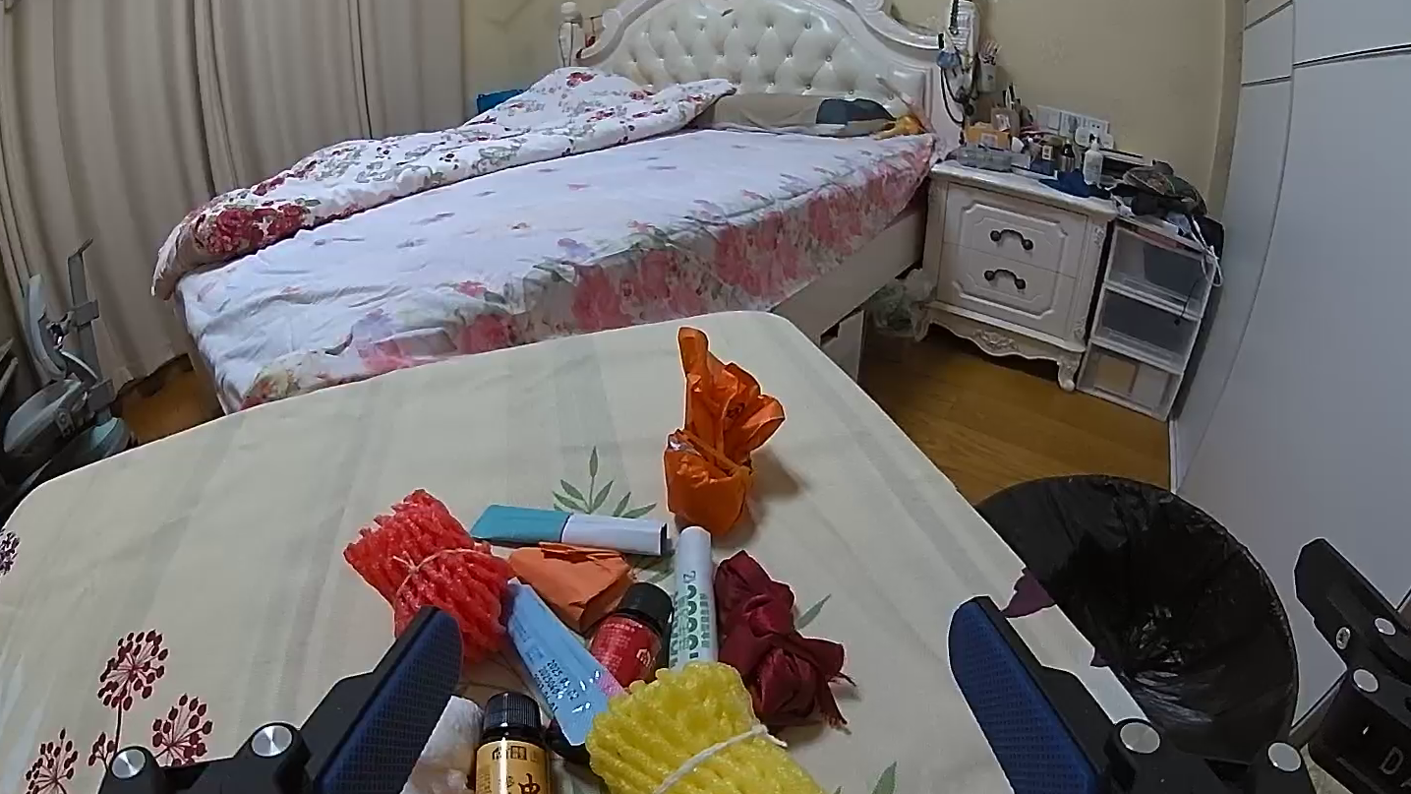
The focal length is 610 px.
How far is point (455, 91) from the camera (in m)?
2.556
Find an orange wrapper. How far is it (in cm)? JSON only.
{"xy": [731, 419], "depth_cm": 27.4}
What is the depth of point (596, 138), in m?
1.452
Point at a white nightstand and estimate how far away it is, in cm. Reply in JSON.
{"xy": [1015, 251], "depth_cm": 143.1}
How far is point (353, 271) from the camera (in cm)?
64.9
